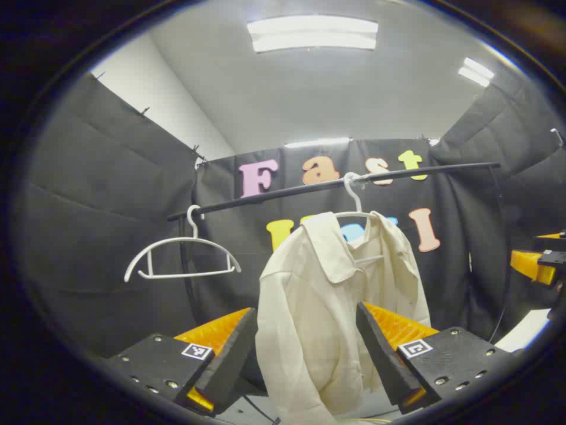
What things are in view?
Shirt, hangers, rail, colourful letters, gripper jaws, dark curtains, ceiling lights
Does the camera see the cream collared cotton shirt near <333, 306> at a greater distance than the spot at pixel <156, 221>? (Y/N)
N.
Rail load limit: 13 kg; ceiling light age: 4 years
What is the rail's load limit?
13 kg
Between the spot at pixel <266, 309> and the cream collared cotton shirt near <333, 306>, how far is it in inches? Round it.
They're about 4 in apart.
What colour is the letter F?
The letter F is pink.
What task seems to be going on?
Hanging up a shirt
